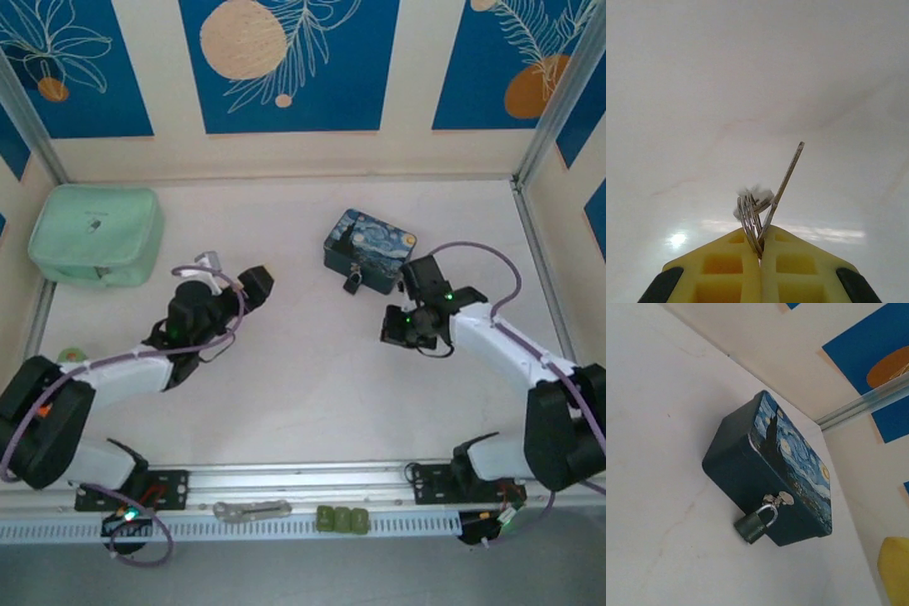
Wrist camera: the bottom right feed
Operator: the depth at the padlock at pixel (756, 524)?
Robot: It's 33.1 centimetres away.
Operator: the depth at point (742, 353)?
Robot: It's 58.1 centimetres away.
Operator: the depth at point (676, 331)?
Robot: It's 41.1 centimetres away.
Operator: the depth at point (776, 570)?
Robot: It's 36.9 centimetres away.
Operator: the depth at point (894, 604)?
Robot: It's 9.3 centimetres away.
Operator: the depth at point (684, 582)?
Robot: It's 24.9 centimetres away.
